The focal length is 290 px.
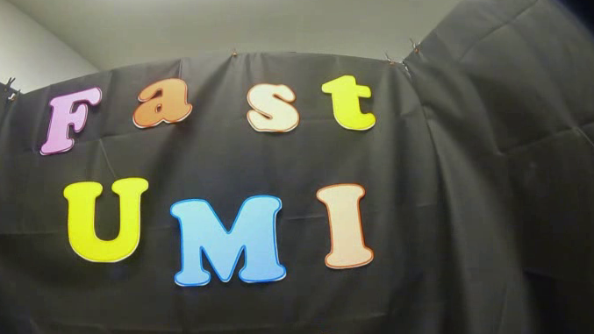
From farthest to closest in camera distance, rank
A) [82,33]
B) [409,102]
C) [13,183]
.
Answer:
[82,33], [409,102], [13,183]

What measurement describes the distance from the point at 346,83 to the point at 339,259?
743mm

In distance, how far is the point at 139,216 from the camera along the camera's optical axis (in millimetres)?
777

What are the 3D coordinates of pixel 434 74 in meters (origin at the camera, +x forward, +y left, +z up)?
(1.008, -0.573, 0.456)

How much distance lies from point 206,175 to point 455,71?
3.316 ft

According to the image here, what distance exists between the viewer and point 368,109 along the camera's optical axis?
1.046 metres

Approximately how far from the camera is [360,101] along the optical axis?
1054mm

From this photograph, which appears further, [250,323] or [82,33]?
[82,33]

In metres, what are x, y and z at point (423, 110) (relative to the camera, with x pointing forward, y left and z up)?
(1.060, -0.518, 0.280)

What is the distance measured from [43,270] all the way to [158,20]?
2291 millimetres

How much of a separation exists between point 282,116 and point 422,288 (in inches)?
31.69

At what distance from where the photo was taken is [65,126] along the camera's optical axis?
2.627ft

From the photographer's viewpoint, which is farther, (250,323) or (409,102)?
(409,102)

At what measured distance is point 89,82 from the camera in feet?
2.927

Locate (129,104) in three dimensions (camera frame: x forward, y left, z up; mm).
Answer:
(929, 615, 305)

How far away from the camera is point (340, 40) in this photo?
2.381m

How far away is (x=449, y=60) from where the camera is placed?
92.4 centimetres

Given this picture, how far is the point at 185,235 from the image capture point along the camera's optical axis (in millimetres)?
776

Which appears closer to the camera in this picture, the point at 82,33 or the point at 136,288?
the point at 136,288

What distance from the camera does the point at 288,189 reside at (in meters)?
0.874

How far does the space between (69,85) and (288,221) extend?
106.8 cm

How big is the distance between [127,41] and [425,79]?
241.2 cm

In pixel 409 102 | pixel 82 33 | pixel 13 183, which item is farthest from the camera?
pixel 82 33
